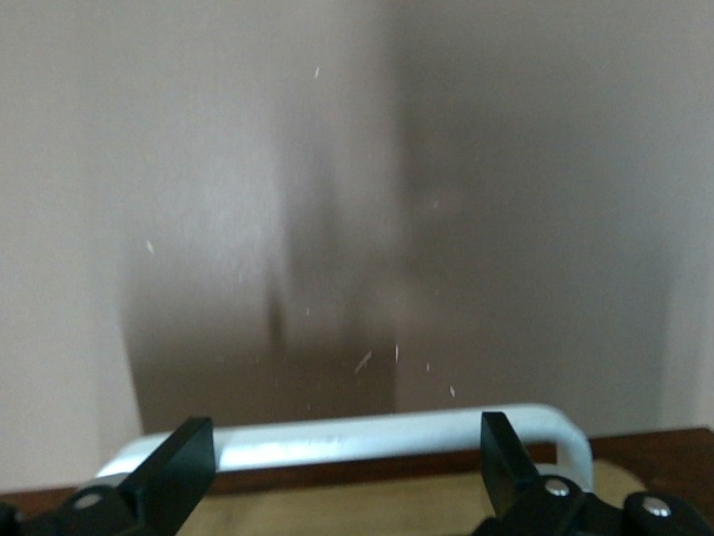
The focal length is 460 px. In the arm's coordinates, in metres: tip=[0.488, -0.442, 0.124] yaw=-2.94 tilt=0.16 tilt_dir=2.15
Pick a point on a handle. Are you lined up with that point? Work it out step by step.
Handle: pixel (384, 432)
Where the gripper would land: (347, 431)
Error right in the picture ≈ 0.013 m
Error up in the picture ≈ 0.000 m
Picture right, in the arm's axes = (cos(yaw), sin(yaw)) = (cos(-2.94), sin(-2.94)) = (-0.980, -0.200)
Picture up, in the arm's axes = (-sin(yaw), cos(yaw)) = (0.200, -0.980)
Move = error right * picture right + error up * picture up = 0.013 * (-0.980, -0.200) + 0.000 * (0.200, -0.980) = (-0.013, -0.003) m
Target = tip + move = (0.488, -0.442) + (-0.013, -0.003) = (0.475, -0.445) m
Length of the move = sqrt((-0.013)^2 + (-0.003)^2) = 0.013 m
Lined up (within 0.02 m)? 0.013 < 0.02, so yes
